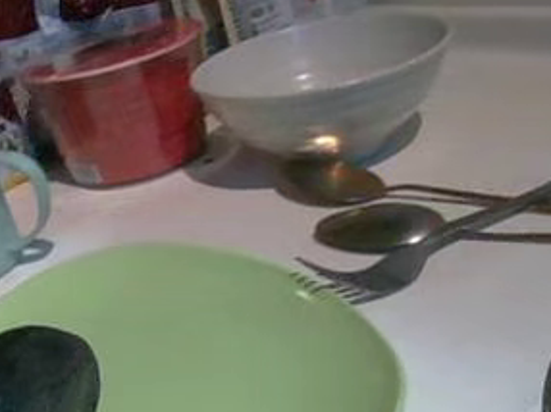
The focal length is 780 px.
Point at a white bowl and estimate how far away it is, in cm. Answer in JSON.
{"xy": [274, 77], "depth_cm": 52.3}
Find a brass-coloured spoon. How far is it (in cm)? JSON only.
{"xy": [376, 228], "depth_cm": 39.1}
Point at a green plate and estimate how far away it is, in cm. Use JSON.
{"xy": [253, 395], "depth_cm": 30.4}
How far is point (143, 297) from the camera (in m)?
0.376
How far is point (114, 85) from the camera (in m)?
0.485
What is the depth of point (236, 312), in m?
0.348
